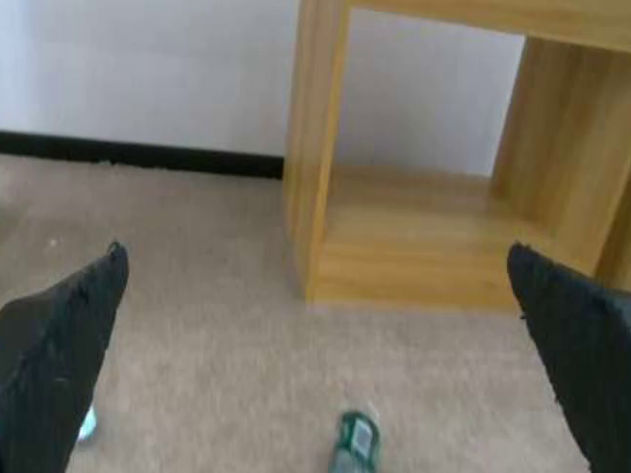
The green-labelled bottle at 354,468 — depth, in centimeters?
Its depth is about 51.9 centimeters.
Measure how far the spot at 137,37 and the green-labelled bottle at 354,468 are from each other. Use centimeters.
roughly 92.2 centimeters
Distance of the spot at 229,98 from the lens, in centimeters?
Close to 117.3 centimeters.
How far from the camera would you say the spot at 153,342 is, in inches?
That's 27.1 inches.
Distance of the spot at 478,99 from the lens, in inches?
Looks like 50.6 inches.
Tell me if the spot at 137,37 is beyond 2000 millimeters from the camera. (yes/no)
No.
